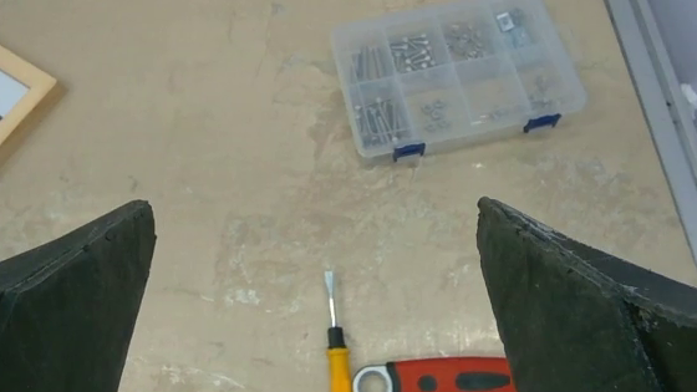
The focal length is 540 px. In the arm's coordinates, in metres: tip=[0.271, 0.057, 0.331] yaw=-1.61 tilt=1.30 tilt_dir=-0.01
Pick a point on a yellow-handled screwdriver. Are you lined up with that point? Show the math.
Yellow-handled screwdriver: pixel (335, 335)
Spot straight below the gripper: (357, 337)
Gap right in the image ≈ -0.016 m
Gap up in the image ≈ 0.000 m
Image right, in the arm's axes = (cos(yaw), sin(yaw)) = (cos(-1.61), sin(-1.61)) = (-0.039, -0.999)
Image up, in the arm's axes = (-sin(yaw), cos(yaw)) = (0.999, -0.039)
Move = gap right · image right + gap up · image up = -0.016 · (-0.039, -0.999) + 0.000 · (0.999, -0.039) = (0.001, 0.016) m
Target = tip + move = (0.271, 0.057) + (0.001, 0.016) = (0.272, 0.073) m
Length of the move = √(0.001² + 0.016²) = 0.016 m
Lined up (within 0.02 m)? 0.016 < 0.02, so yes
